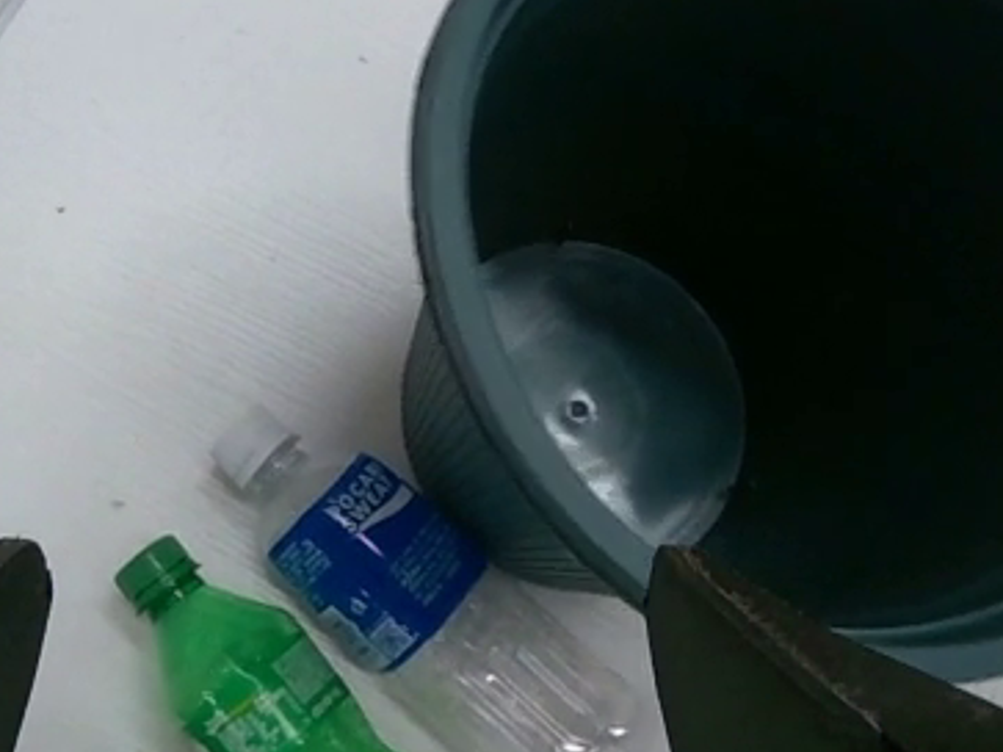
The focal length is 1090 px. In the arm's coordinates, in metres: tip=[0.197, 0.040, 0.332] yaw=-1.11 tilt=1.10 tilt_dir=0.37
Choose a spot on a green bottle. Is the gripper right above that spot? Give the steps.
Green bottle: pixel (255, 695)
Where the gripper would land: (250, 632)
Gap right in the image ≈ 0.002 m
Gap up in the image ≈ -0.023 m
Image right, in the arm's axes = (cos(yaw), sin(yaw)) = (cos(-1.11), sin(-1.11)) = (0.445, -0.896)
Image up, in the arm's axes = (-sin(yaw), cos(yaw)) = (0.896, 0.445)
Move = gap right × image right + gap up × image up = 0.002 × (0.445, -0.896) + (-0.023) × (0.896, 0.445) = (-0.020, -0.012) m
Target = tip + move = (0.197, 0.040) + (-0.020, -0.012) = (0.177, 0.028) m
Distance to move = √((-0.020)² + (-0.012)²) = 0.023 m
Lined up (within 0.02 m)? 0.023 ≥ 0.02, so no
